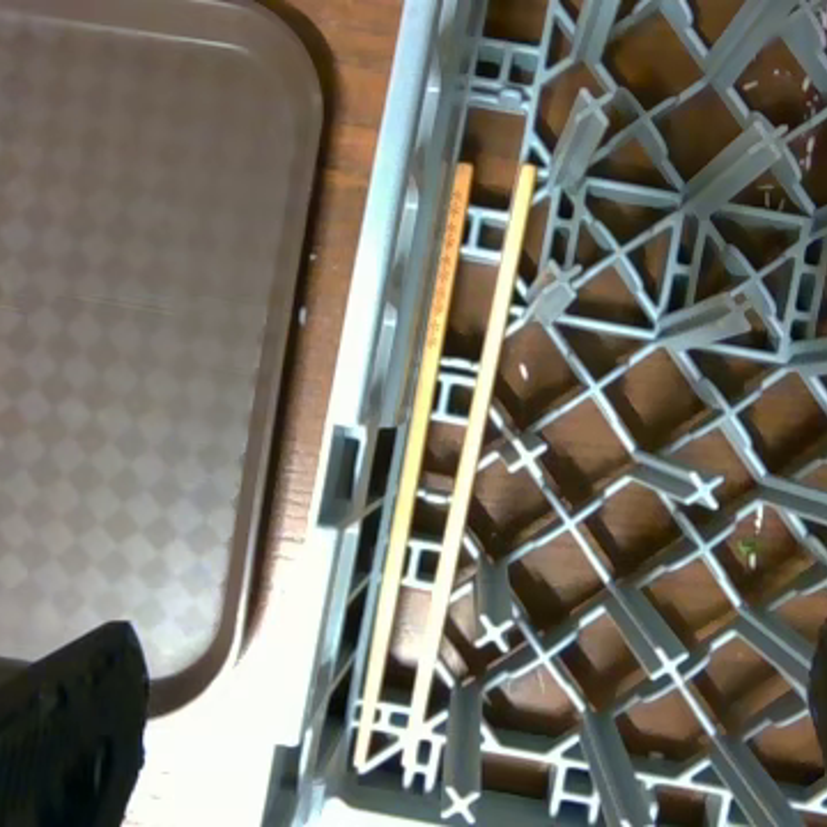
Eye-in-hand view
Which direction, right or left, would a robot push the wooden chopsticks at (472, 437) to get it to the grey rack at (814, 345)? Right
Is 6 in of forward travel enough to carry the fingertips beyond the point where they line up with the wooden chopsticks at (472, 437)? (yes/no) No
